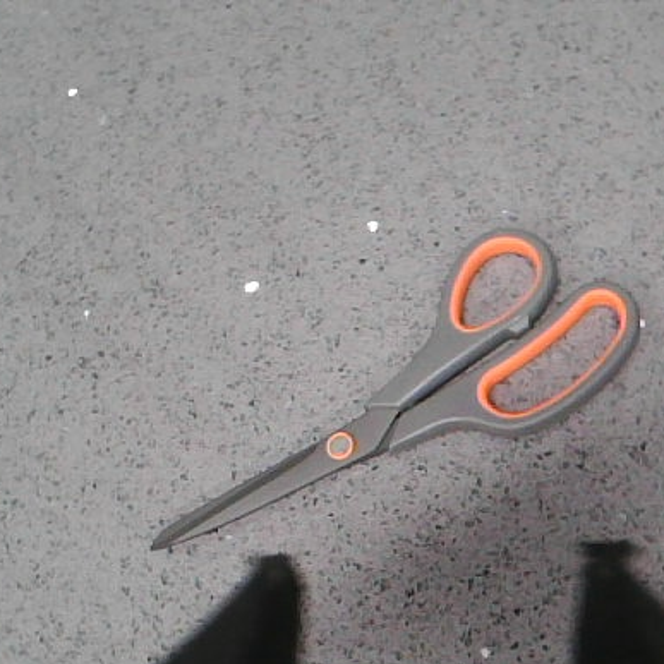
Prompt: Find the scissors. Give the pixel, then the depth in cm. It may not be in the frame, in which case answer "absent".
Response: (x=441, y=386), 32.4 centimetres

